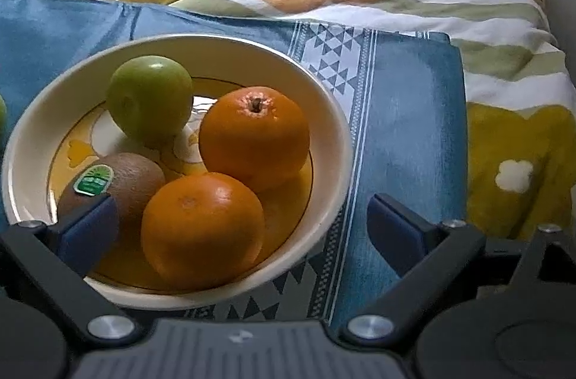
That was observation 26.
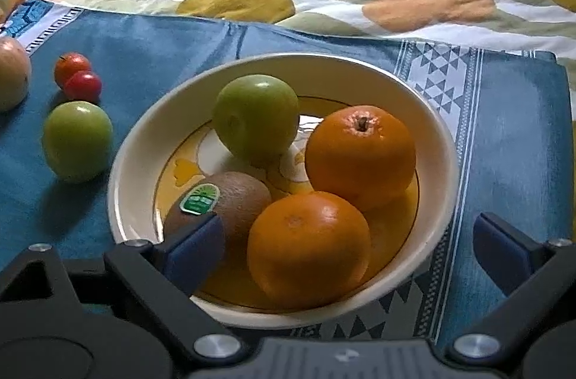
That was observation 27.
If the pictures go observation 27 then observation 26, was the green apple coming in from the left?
no
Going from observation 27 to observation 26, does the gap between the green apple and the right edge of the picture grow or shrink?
grow
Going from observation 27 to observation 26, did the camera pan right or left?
right
